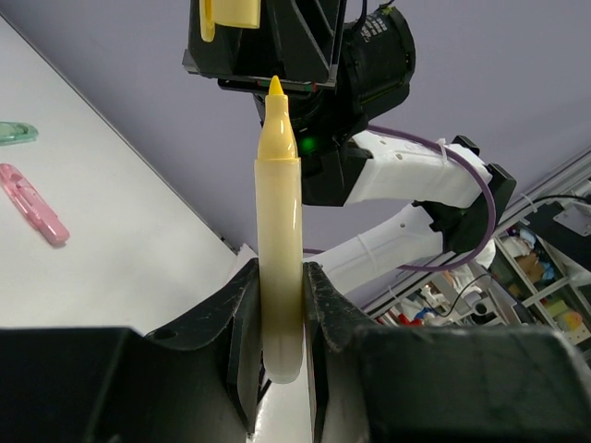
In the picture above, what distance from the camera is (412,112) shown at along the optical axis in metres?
0.68

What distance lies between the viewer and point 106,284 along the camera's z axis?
419 millimetres

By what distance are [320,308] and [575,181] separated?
81.1 cm

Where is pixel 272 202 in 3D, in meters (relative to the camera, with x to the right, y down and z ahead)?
(-0.008, -0.008, 0.114)

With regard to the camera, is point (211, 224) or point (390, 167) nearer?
point (390, 167)

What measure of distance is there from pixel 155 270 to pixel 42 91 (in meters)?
0.34

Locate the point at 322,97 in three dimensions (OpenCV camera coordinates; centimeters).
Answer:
(1.9, -9.8, 27.3)

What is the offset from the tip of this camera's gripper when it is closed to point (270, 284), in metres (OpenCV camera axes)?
(-0.003, 0.002, -0.038)

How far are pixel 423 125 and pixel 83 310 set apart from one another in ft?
2.06

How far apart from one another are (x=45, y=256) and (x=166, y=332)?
0.39 m

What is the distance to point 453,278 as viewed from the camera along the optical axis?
834mm

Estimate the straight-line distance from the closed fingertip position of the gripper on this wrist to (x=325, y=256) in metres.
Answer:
0.34

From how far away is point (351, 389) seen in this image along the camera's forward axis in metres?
0.03

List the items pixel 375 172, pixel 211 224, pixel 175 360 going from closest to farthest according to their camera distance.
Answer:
1. pixel 175 360
2. pixel 375 172
3. pixel 211 224

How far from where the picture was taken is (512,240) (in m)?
3.49

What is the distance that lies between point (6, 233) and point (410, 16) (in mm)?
669

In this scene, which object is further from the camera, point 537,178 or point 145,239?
point 537,178

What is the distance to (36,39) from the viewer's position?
66.9 cm

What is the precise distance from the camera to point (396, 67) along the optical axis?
26.9 centimetres

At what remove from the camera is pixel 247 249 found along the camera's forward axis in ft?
2.59

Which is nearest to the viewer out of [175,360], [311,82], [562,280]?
[175,360]

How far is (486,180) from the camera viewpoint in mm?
399

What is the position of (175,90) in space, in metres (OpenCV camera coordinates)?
(-0.236, -0.263, 0.694)

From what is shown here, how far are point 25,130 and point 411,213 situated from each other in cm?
51.0

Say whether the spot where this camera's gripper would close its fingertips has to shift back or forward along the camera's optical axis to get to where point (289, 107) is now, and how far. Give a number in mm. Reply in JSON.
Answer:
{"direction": "forward", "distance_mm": 103}

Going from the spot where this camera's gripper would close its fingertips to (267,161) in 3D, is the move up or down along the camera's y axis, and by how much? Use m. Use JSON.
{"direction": "up", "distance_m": 0.037}

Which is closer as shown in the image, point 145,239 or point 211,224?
point 145,239
